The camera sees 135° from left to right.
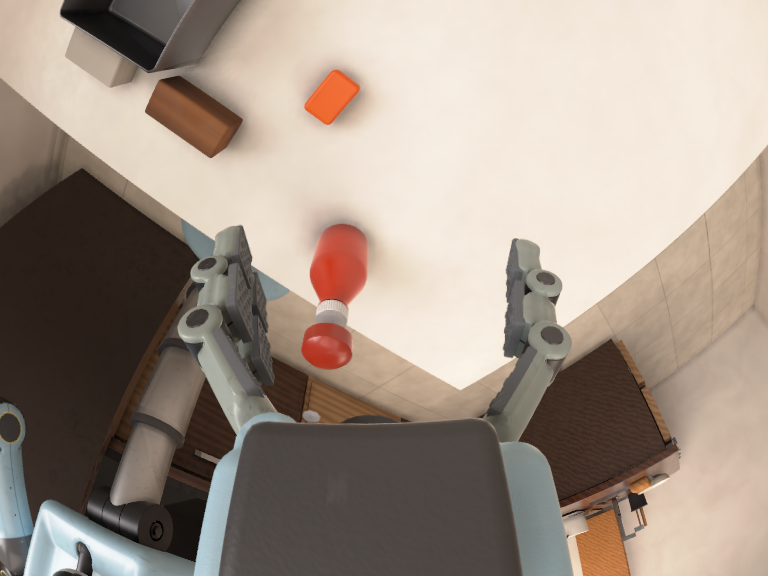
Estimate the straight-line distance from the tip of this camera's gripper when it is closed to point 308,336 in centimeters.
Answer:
18.9

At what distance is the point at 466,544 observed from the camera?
0.024 meters

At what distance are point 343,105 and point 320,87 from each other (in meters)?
0.034

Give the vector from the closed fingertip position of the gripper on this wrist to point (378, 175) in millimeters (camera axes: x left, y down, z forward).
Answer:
(6, -135, 265)

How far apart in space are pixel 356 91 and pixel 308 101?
0.182 feet

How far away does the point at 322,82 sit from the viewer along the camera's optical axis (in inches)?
12.04

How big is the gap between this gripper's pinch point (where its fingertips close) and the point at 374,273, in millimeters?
368

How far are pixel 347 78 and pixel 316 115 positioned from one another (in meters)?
0.056

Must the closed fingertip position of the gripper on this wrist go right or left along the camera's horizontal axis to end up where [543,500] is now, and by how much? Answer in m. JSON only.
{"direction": "right", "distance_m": 0.029}

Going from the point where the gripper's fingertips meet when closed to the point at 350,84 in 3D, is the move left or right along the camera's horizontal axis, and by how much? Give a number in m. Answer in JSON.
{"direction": "left", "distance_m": 0.035}

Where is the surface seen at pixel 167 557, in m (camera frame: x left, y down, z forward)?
(0.317, 0.395, 0.281)

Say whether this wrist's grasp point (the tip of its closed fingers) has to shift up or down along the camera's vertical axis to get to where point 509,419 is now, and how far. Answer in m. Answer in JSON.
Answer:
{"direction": "down", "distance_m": 0.047}

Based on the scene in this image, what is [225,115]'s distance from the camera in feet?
1.056

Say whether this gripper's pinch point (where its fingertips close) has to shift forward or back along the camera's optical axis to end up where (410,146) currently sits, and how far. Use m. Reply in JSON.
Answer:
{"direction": "forward", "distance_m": 0.240}

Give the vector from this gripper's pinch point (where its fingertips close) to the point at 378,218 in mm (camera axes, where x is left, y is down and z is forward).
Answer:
(6, -85, 306)

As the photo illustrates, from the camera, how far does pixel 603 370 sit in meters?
1.696

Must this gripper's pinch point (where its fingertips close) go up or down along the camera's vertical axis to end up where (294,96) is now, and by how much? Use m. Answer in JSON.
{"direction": "up", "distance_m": 0.220}

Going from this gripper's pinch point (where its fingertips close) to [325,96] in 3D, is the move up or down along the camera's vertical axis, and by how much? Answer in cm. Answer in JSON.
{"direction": "up", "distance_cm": 20.0}

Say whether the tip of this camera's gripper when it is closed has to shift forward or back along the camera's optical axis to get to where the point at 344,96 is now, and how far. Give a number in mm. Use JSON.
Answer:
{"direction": "forward", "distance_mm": 170}

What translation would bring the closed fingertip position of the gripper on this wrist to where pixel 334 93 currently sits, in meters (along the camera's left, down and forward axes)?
(0.053, -0.202, 0.167)
